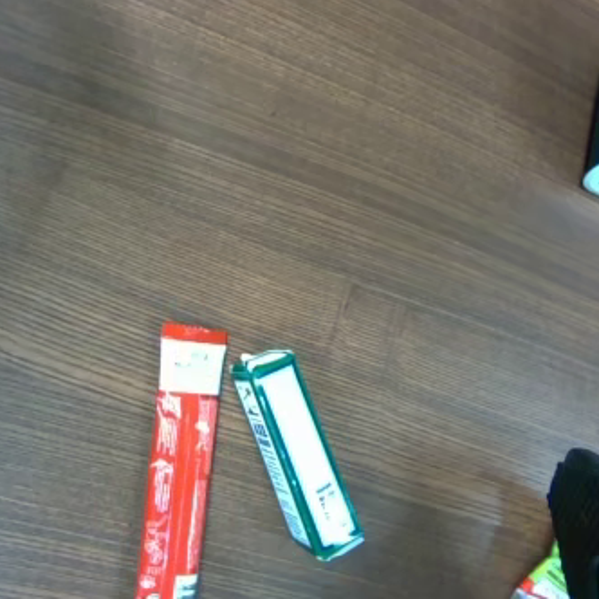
The lateral and vertical move bringing the gripper in line with the green box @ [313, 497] is 2.3 cm to the right and 13.7 cm down.
Straight-line range from the fingertips to the red packet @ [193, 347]: 19.7 cm.
The along-axis distance from the fingertips to the green box works out to 12.5 cm.
